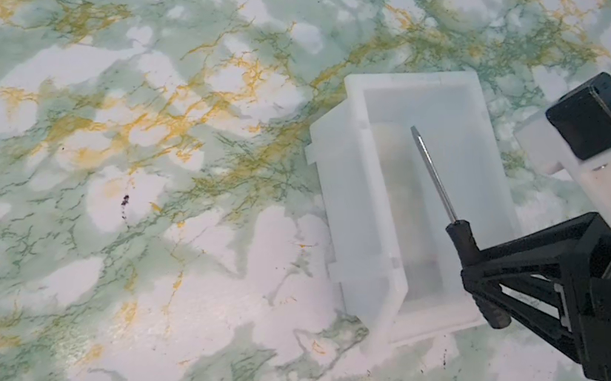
When pixel (213,211) and pixel (77,212) are compared by camera distance, the farther is pixel (213,211).
Of pixel (438,192) and pixel (9,44), the camera is closer to pixel (9,44).
The distance from the camera to pixel (181,57) is 38.0 centimeters.
The photo places pixel (183,39) at a depth of 38.4 centimeters.
Along the camera's viewing axis, pixel (206,134) is 37.8 centimeters out.
